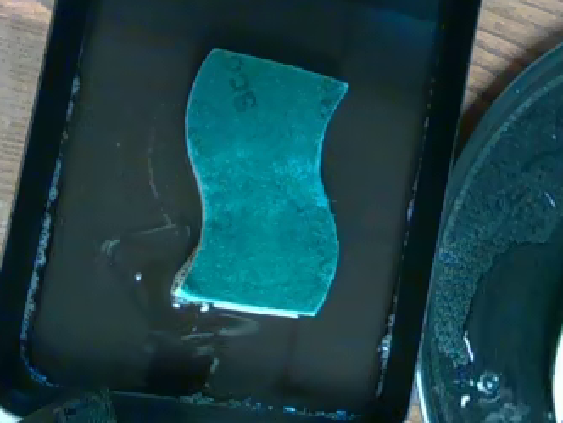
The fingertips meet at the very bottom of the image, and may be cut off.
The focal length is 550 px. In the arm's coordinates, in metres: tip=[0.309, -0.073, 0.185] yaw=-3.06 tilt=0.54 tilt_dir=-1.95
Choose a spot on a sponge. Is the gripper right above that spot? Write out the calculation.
Sponge: at (261, 184)
Going straight down, the gripper lands at: (245, 297)
Gap right in the image ≈ 0.006 m
Gap up in the image ≈ 0.055 m
Image right, in the arm's axes = (cos(yaw), sin(yaw)) = (cos(-3.06), sin(-3.06)) = (-0.997, -0.082)
Image up, in the arm's axes = (-sin(yaw), cos(yaw)) = (0.082, -0.997)
Move = gap right × image right + gap up × image up = 0.006 × (-0.997, -0.082) + 0.055 × (0.082, -0.997) = (-0.001, -0.055) m
Goal = tip + move = (0.309, -0.073) + (-0.001, -0.055) = (0.308, -0.128) m
Length of the move = √((-0.001)² + (-0.055)²) = 0.055 m
Lined up (within 0.02 m)? 0.055 ≥ 0.02, so no
